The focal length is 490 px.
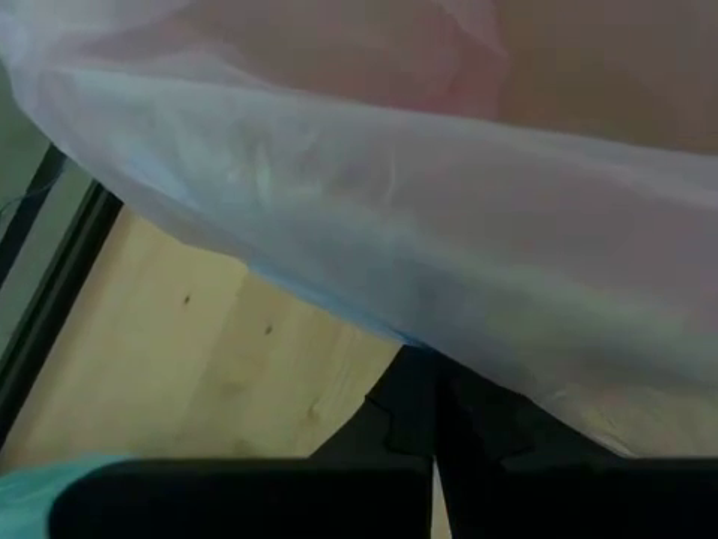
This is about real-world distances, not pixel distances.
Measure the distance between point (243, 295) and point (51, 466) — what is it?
0.618 ft

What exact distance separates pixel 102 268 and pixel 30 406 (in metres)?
0.119

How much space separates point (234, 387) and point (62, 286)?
0.164 meters

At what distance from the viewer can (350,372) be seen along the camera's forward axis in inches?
13.98

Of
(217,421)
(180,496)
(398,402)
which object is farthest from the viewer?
(217,421)

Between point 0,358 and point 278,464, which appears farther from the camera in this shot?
point 0,358

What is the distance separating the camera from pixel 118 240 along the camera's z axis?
414mm

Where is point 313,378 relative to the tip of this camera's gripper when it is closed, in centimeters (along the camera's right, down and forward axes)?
(-5.1, 6.0, 25.1)

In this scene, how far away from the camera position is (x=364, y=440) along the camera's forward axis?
0.202ft

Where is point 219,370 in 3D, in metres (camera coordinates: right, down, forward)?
(-0.105, 0.077, 0.374)

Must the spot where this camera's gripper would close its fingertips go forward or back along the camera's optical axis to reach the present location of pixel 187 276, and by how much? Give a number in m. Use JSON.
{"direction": "forward", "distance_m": 0.287}

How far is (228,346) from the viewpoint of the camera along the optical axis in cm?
37.6

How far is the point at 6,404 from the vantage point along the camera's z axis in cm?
38.8

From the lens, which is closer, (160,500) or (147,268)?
(160,500)

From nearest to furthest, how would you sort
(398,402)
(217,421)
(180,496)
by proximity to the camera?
(180,496), (398,402), (217,421)

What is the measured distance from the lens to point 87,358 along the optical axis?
0.395m

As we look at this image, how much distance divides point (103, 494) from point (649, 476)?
40 mm

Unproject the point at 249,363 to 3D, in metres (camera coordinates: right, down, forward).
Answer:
(-0.082, 0.071, 0.371)

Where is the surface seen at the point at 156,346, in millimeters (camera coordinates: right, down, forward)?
(-157, 60, 387)

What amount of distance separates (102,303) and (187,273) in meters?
0.075

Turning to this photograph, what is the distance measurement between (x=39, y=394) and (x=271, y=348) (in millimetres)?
191

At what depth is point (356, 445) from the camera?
0.061 metres

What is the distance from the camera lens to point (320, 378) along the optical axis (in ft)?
1.175

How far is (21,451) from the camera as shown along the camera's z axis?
1.269 ft

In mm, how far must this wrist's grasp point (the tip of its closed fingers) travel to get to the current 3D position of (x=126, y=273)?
363

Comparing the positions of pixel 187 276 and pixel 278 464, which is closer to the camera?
pixel 278 464
